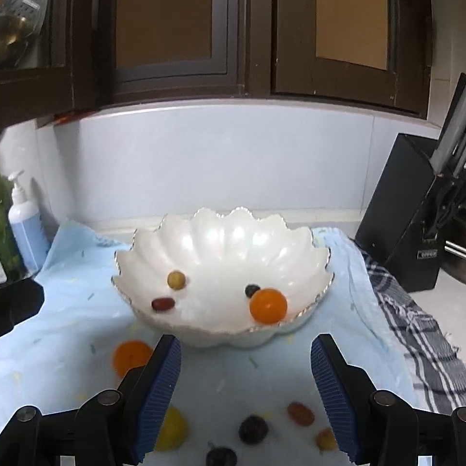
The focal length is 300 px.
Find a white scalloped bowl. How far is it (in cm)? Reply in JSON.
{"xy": [314, 261], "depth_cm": 40.2}
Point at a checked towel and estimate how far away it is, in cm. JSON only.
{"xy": [421, 332], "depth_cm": 34.7}
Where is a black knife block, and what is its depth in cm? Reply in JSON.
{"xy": [425, 216], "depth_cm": 36.2}
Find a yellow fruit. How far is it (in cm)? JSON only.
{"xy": [171, 427], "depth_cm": 21.5}
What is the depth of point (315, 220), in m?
0.54
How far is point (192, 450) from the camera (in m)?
0.22
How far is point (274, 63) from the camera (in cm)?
44.9
